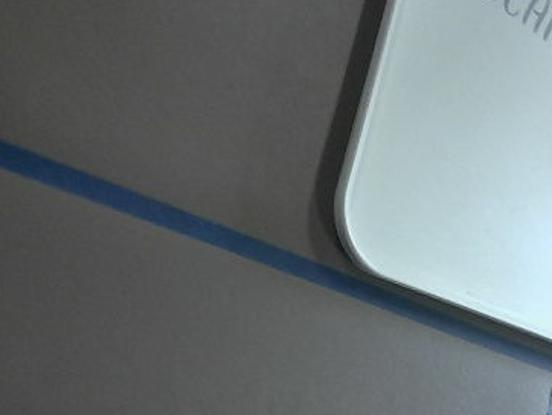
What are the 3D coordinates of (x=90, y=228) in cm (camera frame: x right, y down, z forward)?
(-6.8, 0.8, 27.1)

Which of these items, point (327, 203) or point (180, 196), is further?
point (327, 203)

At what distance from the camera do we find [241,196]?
30.8 centimetres

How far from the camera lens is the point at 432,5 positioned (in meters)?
0.38

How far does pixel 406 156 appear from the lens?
14.15 inches

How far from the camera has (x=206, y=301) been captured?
29.6 cm

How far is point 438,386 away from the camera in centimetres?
37.1

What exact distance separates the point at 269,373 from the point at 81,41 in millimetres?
154

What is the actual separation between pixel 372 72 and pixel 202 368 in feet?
0.54

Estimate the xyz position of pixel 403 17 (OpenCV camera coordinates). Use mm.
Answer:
(65, -97, 365)

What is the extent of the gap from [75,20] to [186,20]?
45 millimetres

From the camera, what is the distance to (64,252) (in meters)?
0.27

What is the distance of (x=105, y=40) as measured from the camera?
279 mm

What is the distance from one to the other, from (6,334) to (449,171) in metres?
0.23

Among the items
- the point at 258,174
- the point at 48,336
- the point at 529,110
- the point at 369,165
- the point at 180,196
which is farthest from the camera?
the point at 529,110

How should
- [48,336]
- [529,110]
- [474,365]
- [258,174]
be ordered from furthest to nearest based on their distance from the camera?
[529,110], [474,365], [258,174], [48,336]

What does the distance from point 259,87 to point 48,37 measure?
0.289ft

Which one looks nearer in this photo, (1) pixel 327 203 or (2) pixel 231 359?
(2) pixel 231 359

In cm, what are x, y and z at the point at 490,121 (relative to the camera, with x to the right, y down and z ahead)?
(12.1, -4.9, 39.6)

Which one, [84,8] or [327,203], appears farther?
[327,203]

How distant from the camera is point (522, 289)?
404mm

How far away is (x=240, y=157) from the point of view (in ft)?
1.01

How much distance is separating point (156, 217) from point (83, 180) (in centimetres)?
3.1
